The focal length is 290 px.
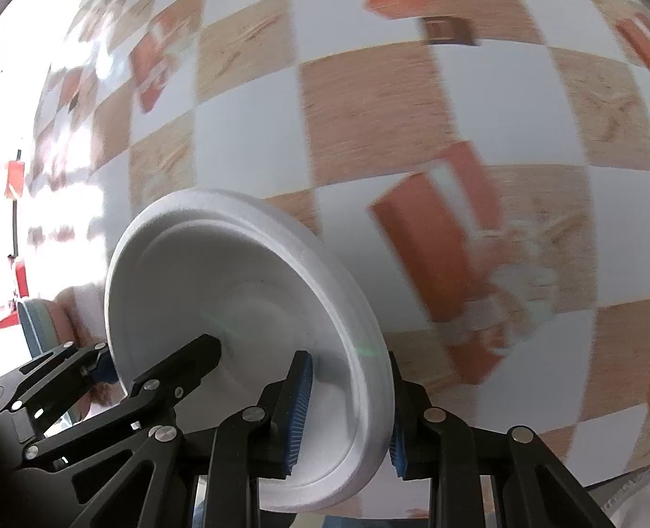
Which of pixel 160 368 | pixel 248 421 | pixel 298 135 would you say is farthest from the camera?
pixel 298 135

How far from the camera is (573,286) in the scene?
11.9cm

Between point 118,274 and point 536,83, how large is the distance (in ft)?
0.832

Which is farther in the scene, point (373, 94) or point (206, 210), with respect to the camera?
point (373, 94)

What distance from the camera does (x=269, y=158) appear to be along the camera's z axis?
165 mm

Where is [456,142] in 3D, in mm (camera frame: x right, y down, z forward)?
(67, -64, 132)

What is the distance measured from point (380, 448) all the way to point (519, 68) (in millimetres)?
201

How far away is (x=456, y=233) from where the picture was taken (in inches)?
5.42

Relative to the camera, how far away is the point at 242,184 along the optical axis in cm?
17.1

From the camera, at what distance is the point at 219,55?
0.549 ft

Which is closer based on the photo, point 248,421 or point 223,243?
point 248,421

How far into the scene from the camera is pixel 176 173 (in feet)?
0.611

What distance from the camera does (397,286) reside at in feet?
0.490

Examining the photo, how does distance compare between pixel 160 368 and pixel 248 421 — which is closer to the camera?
pixel 248 421

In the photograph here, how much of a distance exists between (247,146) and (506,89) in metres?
0.157

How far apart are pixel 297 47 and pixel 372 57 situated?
1.98 inches

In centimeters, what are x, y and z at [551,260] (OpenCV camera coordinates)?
(12.1, -0.4, 12.2)

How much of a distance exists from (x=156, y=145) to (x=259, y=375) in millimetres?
188

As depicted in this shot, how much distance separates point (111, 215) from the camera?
0.214m

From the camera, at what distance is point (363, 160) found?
5.86 inches

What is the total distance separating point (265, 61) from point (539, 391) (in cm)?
27.2

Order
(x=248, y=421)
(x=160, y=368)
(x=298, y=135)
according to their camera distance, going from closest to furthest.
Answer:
(x=248, y=421), (x=160, y=368), (x=298, y=135)

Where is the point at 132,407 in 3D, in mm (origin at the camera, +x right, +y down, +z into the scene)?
(-82, 58, 92)
